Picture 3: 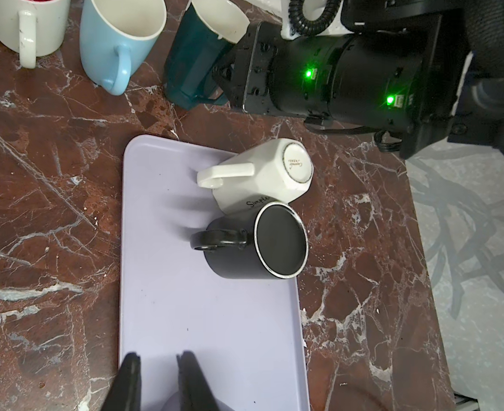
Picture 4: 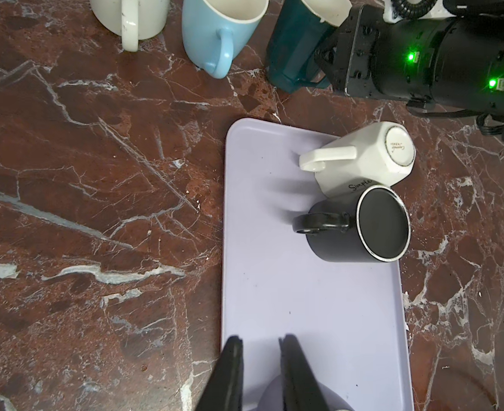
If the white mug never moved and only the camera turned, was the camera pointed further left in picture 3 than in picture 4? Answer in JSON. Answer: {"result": "no"}
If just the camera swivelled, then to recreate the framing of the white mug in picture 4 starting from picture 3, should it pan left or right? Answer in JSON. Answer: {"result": "left"}
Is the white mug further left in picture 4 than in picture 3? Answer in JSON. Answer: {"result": "no"}
